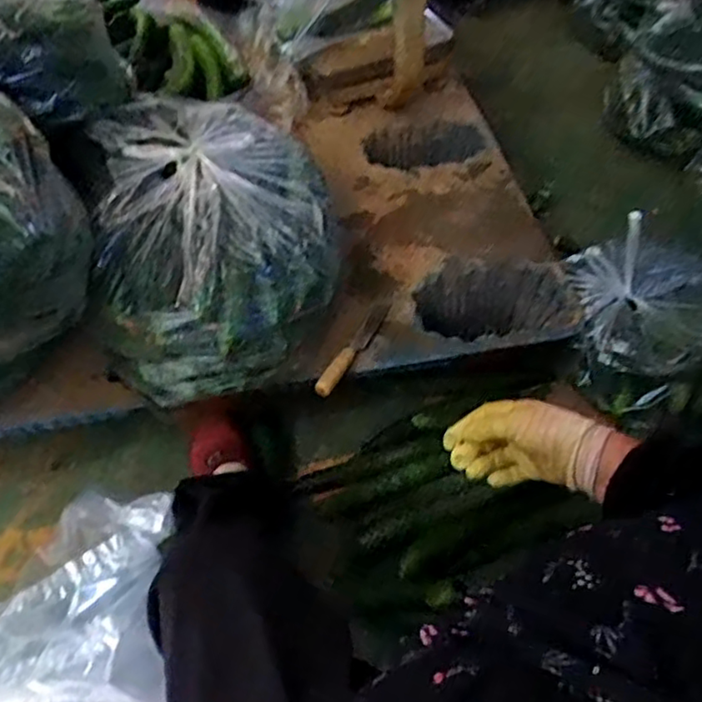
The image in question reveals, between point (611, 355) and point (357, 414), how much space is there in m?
0.411

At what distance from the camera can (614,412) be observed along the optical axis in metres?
1.044

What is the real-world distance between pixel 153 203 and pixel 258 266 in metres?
0.169

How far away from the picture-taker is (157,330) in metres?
0.820

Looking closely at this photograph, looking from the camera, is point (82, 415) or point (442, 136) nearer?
point (82, 415)

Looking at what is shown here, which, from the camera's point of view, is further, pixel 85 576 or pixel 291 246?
pixel 291 246

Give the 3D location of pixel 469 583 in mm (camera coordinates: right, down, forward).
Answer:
(158, 309, 885)

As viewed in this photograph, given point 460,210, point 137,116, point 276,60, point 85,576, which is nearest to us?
point 85,576

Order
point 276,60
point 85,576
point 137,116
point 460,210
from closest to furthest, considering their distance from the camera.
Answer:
1. point 85,576
2. point 137,116
3. point 460,210
4. point 276,60

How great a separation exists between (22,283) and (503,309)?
2.349 ft

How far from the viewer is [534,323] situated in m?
1.091

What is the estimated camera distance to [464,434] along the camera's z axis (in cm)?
66.3

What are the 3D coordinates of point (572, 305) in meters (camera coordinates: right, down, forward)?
(0.365, -0.075, 1.096)

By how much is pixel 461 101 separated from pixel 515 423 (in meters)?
1.164

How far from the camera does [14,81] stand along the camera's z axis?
2.814 ft

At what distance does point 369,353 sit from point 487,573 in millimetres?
350

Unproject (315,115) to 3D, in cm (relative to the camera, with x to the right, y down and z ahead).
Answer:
(-7.5, -50.2, 141.7)

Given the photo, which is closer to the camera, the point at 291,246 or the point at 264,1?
the point at 291,246

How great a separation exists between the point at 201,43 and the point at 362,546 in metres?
1.074

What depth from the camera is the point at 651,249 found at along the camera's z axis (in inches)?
43.74

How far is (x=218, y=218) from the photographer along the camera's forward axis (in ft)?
2.826

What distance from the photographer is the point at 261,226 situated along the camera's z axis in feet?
2.886

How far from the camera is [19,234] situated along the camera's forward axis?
655 millimetres
